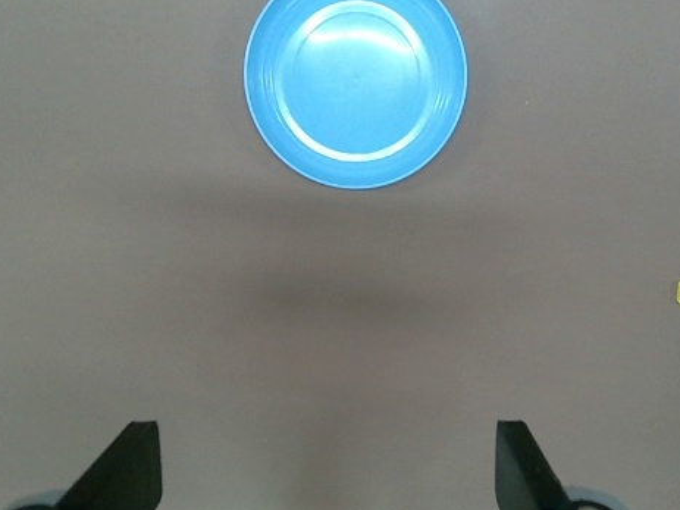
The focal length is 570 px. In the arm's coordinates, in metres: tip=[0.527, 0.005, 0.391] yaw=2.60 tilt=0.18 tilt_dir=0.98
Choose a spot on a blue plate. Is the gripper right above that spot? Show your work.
Blue plate: pixel (356, 53)
Where the gripper would land: (356, 178)
Gap right in the image: about 0.002 m
Gap up in the image: about 0.111 m
Image right, in the arm's axes = (cos(yaw), sin(yaw)) = (cos(2.60), sin(2.60)) = (-0.857, 0.516)
Image up, in the arm's axes = (-sin(yaw), cos(yaw)) = (-0.516, -0.857)
Move = gap right * image right + gap up * image up = 0.002 * (-0.857, 0.516) + 0.111 * (-0.516, -0.857) = (-0.059, -0.094) m
New position = tip + move = (0.527, 0.005) + (-0.059, -0.094) = (0.468, -0.089) m
Distance to move = sqrt((-0.059)^2 + (-0.094)^2) = 0.111 m
Lined up (within 0.02 m)? 0.111 >= 0.02, so no
